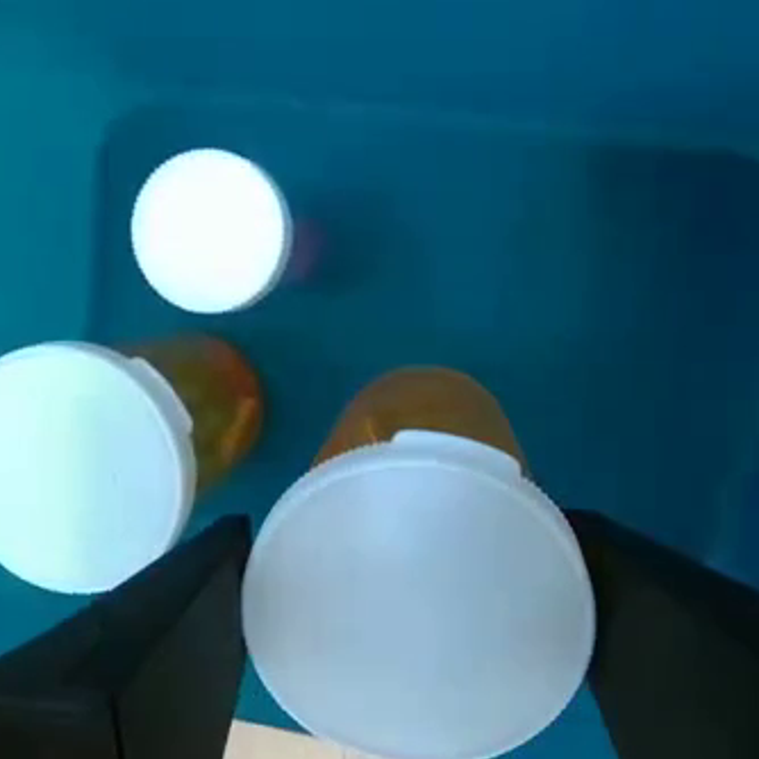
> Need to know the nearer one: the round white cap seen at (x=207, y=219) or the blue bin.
The round white cap
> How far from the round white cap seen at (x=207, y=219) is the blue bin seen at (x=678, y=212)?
Around 10.9 cm
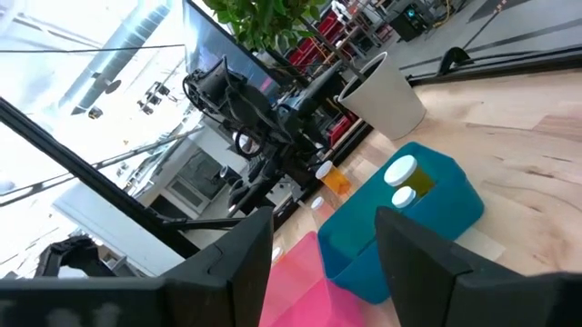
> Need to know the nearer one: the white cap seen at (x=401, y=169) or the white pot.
The white cap
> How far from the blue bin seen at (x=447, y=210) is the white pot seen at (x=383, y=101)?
Around 31.0 cm
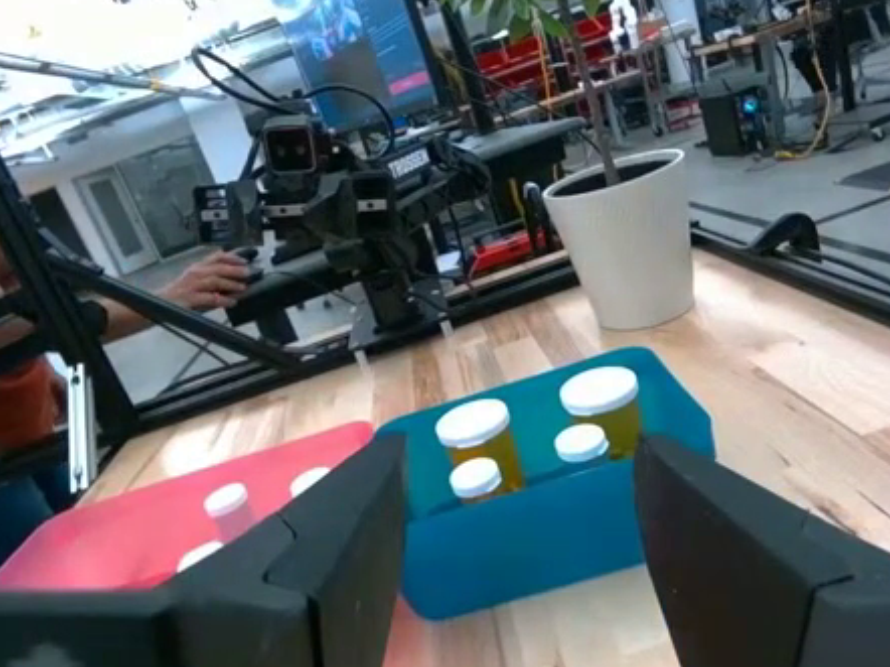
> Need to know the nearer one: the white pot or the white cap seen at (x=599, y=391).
The white cap
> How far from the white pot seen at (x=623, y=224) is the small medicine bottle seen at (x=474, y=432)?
Around 27.6 cm
